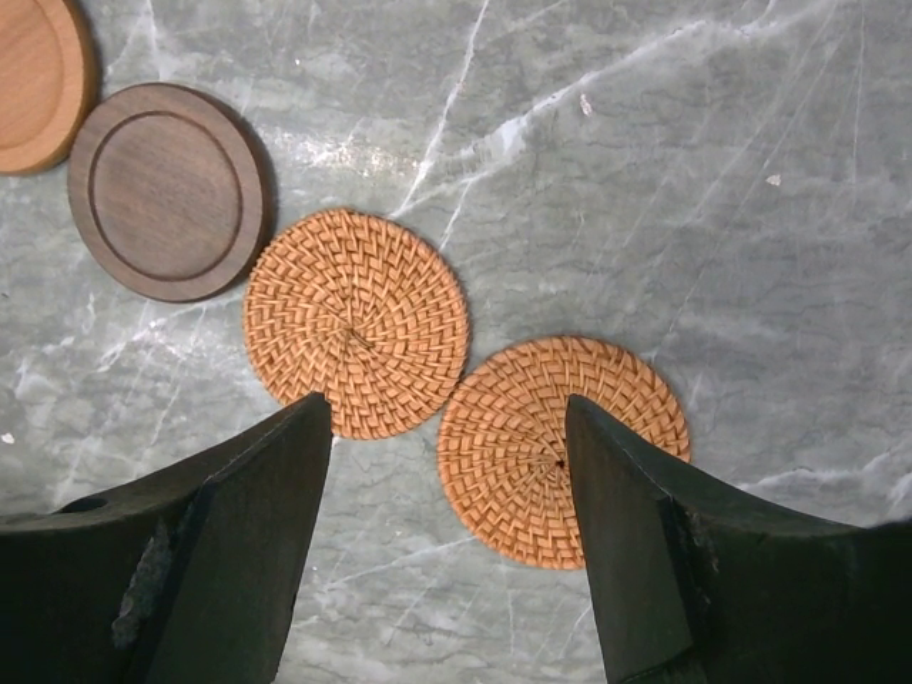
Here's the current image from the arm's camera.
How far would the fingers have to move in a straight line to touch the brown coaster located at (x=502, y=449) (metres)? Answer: roughly 0.099 metres
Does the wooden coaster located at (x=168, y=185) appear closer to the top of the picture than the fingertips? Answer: yes
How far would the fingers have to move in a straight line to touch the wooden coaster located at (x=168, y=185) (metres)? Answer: roughly 0.167 metres
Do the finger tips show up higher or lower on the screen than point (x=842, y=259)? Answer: lower
